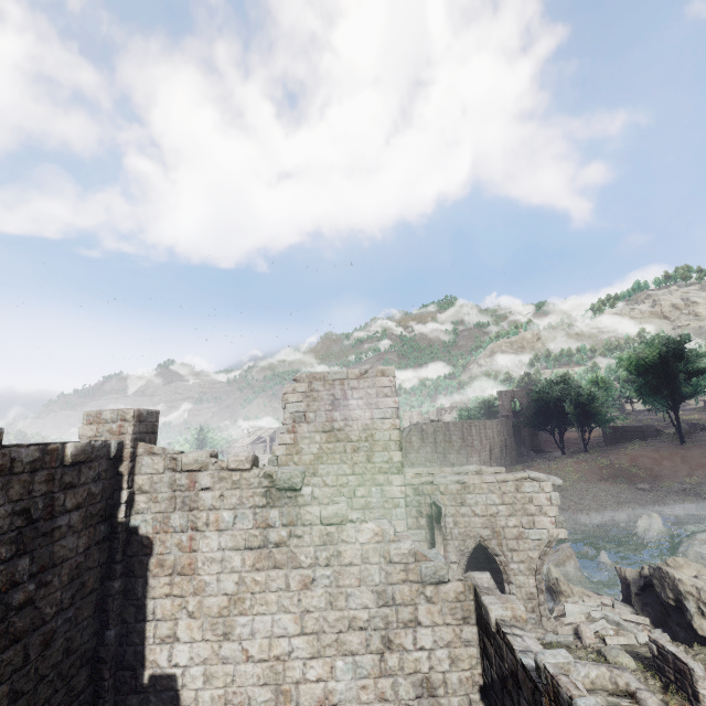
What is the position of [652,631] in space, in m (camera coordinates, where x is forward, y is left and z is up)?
(11.57, -9.82, -9.13)

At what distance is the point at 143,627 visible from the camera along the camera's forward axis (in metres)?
8.31

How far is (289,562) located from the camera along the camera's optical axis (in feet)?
28.5

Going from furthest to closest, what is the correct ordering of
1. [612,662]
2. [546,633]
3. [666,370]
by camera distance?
1. [666,370]
2. [546,633]
3. [612,662]

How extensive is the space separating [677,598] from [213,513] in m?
14.2

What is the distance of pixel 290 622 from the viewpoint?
8.38 meters

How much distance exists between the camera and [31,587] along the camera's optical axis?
6.43m

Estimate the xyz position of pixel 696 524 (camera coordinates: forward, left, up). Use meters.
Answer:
(27.61, -26.88, -13.42)

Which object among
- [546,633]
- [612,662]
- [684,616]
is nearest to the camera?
[612,662]

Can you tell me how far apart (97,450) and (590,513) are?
3786cm

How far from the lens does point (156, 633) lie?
8289mm

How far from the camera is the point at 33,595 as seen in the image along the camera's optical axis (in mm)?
6461

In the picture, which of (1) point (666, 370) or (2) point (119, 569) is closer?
(2) point (119, 569)

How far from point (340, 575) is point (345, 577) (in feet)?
0.47

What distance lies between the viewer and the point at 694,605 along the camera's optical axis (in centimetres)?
1046

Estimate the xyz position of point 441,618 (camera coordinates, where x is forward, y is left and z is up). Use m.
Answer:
(8.54, -2.15, -6.42)

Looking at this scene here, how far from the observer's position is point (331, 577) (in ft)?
28.3

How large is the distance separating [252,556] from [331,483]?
211 inches

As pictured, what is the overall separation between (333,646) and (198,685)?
10.4 ft

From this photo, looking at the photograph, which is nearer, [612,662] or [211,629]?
[211,629]

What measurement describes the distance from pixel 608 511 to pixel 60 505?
1547 inches

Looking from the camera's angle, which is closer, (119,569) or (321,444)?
(119,569)

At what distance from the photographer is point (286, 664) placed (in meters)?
8.19
